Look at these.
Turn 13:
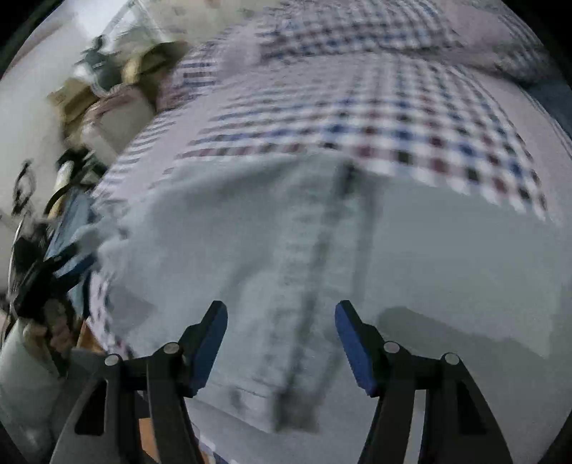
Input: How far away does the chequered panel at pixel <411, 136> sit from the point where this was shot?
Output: 0.231 m.
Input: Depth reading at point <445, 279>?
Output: 0.125 m.
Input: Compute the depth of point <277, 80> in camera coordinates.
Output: 0.492 m.
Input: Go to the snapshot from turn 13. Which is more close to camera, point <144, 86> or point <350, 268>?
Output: Point <350, 268>.
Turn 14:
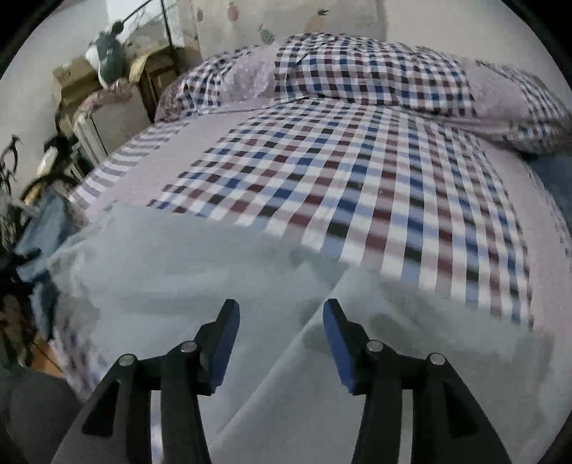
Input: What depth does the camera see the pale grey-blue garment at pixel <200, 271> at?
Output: 0.242 m.
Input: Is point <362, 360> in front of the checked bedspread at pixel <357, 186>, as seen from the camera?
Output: Yes.
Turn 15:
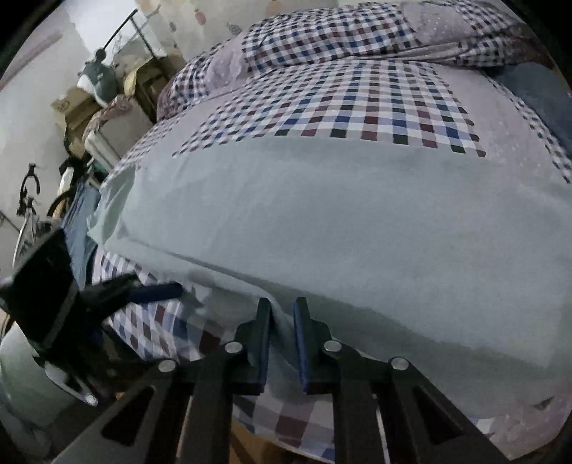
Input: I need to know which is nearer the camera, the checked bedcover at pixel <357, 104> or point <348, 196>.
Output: Point <348, 196>.
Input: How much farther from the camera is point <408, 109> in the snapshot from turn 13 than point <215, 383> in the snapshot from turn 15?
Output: 0.199 m.
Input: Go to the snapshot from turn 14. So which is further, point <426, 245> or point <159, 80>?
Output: Point <159, 80>.
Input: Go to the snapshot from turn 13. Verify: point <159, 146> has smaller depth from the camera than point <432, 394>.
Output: No.
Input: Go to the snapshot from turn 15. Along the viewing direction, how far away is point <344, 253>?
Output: 0.196 m.
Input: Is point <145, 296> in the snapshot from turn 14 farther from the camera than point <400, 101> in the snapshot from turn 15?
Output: No.
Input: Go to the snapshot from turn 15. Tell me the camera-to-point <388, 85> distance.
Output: 0.371 m.
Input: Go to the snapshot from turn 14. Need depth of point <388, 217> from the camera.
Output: 0.269 m.
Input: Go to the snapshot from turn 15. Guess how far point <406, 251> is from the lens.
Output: 0.171 m.
